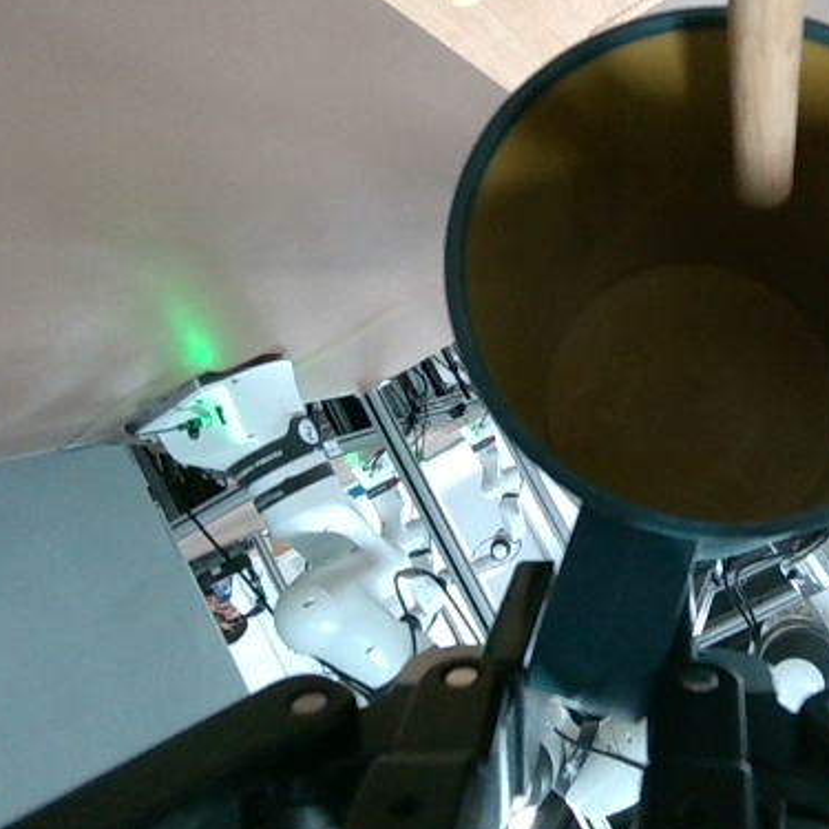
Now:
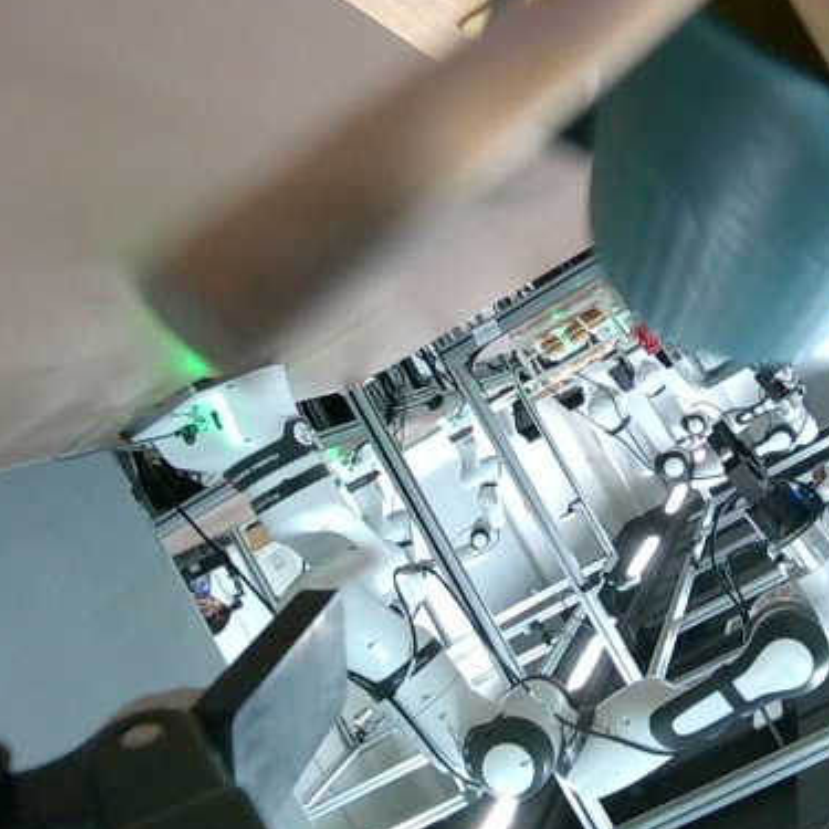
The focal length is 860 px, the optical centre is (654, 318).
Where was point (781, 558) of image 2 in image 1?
[794, 574]
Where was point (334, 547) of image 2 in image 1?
[337, 548]
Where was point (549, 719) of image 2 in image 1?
[549, 734]
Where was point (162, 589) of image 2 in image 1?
[176, 591]
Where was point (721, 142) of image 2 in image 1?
moved
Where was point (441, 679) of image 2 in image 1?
hidden
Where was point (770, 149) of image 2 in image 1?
moved
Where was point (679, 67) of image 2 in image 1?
moved
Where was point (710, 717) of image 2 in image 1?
hidden
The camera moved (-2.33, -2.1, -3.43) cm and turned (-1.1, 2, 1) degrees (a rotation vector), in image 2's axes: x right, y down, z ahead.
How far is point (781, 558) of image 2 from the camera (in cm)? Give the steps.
In image 1: (794, 574)
Lens distortion: small
With the camera's turn undone = (794, 574) rotated by (1.1, -2, -1) degrees = (767, 553)
Disparity in x = 767 − 781 = -14 px
Pixels from centre = 767 − 654 = 113 px
Depth = (focal length × move right − pixels from centre × move ahead) / disparity = (860 × (-2.33) − 113 × (-3.43)) / (-14) = (-2003.8 − (-387.59)) / (-14) = -1616.21 / (-14) = 115.4 cm
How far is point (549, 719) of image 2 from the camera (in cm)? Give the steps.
In image 1: (549, 734)
Lens distortion: small
With the camera's turn undone = (549, 734) rotated by (1.1, -2, -1) degrees = (527, 718)
Disparity in x = 527 − 549 = -22 px
Pixels from centre = 527 − 654 = -127 px
Depth = (focal length × move right − pixels from centre × move ahead) / disparity = (860 × (-2.33) − (-127) × (-3.43)) / (-22) = (-2003.8 − 435.61) / (-22) = -2439.41 / (-22) = 110.9 cm
